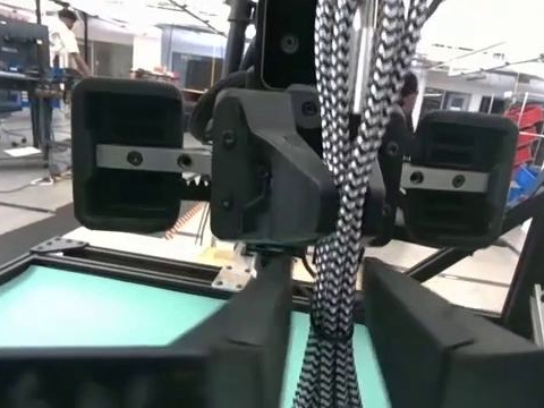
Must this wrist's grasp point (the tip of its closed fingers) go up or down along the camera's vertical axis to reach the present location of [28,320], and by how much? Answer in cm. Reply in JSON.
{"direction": "down", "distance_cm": 13.3}

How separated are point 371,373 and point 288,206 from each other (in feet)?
1.456

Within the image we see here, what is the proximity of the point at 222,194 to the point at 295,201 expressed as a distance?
0.048 metres

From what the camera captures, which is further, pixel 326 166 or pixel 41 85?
pixel 41 85

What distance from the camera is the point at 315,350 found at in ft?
0.341

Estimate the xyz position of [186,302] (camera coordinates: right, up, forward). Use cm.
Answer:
(-13.4, -15.5, 58.8)

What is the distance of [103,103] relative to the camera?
15.5 cm

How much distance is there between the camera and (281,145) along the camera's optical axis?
0.402 ft

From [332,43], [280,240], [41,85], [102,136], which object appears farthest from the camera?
[41,85]

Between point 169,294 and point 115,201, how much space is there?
46.9 cm

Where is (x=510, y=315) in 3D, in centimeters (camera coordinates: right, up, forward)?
(34.5, -16.1, 50.3)

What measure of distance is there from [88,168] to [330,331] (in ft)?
0.386

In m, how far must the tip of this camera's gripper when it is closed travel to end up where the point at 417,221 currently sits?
0.091

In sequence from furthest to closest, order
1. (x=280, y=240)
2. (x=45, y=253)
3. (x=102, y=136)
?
(x=45, y=253) → (x=102, y=136) → (x=280, y=240)

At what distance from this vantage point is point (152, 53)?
187.46 inches

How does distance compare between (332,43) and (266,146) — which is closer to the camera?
(332,43)

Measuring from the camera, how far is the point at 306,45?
17.6cm

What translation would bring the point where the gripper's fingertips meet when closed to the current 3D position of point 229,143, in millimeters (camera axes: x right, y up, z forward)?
(-34, 44, 37)

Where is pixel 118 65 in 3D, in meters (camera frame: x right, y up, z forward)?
(-1.955, 1.778, 4.824)

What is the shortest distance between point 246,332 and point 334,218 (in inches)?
1.68

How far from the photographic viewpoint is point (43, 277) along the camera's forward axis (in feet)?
1.978

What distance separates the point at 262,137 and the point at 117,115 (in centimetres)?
6.8

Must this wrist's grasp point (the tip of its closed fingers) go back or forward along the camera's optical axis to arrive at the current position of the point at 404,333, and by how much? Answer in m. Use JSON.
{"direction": "back", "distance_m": 0.036}

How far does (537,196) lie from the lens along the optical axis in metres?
0.447

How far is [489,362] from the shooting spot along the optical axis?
0.047 metres

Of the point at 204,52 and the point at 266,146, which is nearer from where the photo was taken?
the point at 266,146

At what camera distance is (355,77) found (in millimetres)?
93
